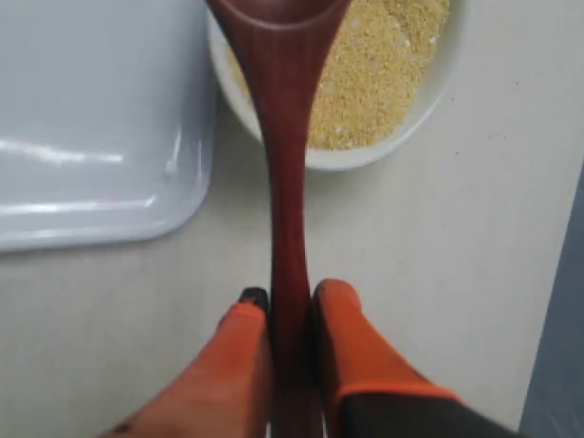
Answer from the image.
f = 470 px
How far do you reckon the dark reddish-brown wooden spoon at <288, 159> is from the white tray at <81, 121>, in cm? 15.1 cm
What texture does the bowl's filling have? It looks grainy and crumbly.
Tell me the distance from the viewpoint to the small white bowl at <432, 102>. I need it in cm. 22.7 cm
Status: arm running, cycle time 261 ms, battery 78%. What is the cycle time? The cycle time is 261 ms.
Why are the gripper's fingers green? They aren't green; they're orange-red.
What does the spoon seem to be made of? It seems to be made of dark wood.
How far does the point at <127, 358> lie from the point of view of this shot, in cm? 25.6 cm
